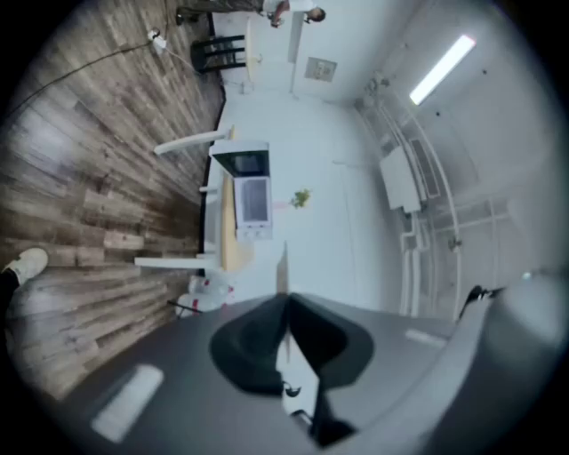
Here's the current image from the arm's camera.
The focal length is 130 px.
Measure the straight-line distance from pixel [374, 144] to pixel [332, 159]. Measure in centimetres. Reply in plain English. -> Straight-line distance, pixel [374, 144] to pixel [332, 159]: 128.1 cm.
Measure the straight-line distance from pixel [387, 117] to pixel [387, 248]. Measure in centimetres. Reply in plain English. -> Straight-line distance, pixel [387, 117] to pixel [387, 248]: 243.1 cm.
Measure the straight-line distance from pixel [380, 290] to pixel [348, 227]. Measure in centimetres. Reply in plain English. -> Straight-line distance, pixel [380, 290] to pixel [348, 227]: 119.6 cm.
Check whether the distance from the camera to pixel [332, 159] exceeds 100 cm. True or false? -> True
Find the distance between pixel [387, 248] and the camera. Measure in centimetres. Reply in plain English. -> Relative to the camera, pixel [387, 248] sits at a depth of 196.1 cm.
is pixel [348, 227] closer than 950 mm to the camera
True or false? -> False
